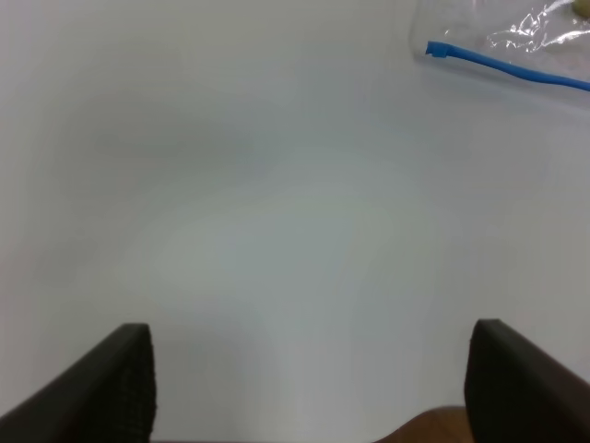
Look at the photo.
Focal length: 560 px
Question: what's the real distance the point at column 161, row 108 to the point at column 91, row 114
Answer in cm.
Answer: distance from the point at column 161, row 108 to the point at column 91, row 114 is roughly 5.5 centimetres

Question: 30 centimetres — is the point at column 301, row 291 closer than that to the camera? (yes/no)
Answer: No.

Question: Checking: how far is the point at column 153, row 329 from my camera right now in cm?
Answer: Relative to the camera, the point at column 153, row 329 sits at a depth of 37.8 centimetres.

